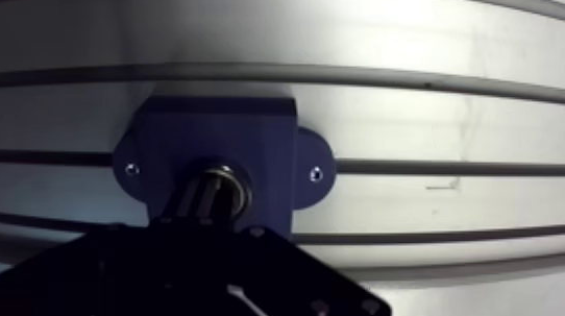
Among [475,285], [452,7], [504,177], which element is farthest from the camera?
[475,285]

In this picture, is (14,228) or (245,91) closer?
(245,91)

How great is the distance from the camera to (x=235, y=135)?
0.586ft

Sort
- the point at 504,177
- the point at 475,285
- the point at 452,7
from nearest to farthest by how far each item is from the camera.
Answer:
the point at 452,7 → the point at 504,177 → the point at 475,285

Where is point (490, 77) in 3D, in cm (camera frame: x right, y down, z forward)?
(11.1, -4.3, 19.0)

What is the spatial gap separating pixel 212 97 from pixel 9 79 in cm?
12.6

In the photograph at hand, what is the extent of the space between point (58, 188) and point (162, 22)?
0.124 m

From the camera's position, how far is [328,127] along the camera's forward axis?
0.669ft

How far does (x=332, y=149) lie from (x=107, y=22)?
0.435ft

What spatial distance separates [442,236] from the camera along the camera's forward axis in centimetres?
24.1

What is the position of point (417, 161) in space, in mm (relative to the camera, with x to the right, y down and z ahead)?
(76, 2, 216)

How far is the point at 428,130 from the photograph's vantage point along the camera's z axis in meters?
0.205

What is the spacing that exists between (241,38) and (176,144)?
0.191 ft

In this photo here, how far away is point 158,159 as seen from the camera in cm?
18.2

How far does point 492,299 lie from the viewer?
0.253 meters

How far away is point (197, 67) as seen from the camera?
0.192 metres

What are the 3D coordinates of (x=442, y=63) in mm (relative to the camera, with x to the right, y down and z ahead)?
(81, -48, 188)

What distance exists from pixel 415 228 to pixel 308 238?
6.7cm

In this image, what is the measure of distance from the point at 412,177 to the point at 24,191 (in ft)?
0.793

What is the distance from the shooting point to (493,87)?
19.7 cm

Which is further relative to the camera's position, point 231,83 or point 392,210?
point 392,210

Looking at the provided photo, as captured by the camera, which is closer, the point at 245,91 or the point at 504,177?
the point at 245,91

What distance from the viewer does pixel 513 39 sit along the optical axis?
0.593 feet
